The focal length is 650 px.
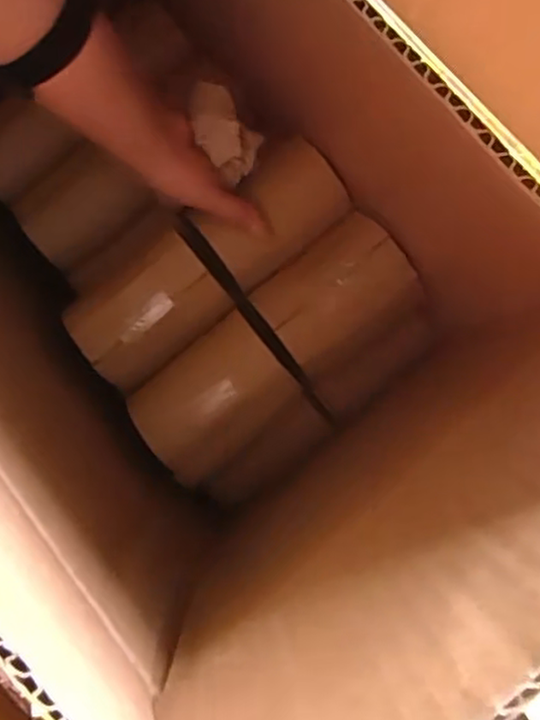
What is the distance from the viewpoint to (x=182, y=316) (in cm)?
48.2

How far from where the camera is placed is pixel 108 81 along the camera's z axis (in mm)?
341

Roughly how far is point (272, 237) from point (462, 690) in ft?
1.190

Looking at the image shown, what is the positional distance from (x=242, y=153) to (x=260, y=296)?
0.107 meters

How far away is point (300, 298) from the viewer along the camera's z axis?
46.9 centimetres

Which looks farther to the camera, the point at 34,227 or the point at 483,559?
the point at 34,227

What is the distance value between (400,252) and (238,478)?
212 millimetres

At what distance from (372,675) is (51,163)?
50.0cm

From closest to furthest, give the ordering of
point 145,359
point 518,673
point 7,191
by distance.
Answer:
point 518,673 < point 145,359 < point 7,191

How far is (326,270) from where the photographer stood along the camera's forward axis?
470mm

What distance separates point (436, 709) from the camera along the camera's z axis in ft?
0.562

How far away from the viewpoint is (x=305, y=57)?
17.90 inches

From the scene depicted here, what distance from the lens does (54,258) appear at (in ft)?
1.821

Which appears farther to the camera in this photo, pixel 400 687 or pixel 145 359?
pixel 145 359

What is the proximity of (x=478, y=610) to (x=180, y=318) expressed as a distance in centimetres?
33.2

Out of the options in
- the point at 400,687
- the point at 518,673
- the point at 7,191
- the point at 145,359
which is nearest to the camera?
the point at 518,673

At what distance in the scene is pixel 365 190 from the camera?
470 millimetres

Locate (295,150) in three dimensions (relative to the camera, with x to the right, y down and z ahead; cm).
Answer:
(1.9, -16.2, 47.7)

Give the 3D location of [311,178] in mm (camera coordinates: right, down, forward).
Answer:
(31, -139, 478)

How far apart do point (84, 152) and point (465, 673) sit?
0.518 meters

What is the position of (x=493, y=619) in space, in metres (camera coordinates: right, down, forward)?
(0.057, 0.065, 0.183)

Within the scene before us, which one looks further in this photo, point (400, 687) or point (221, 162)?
point (221, 162)

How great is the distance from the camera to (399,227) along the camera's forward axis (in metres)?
0.465
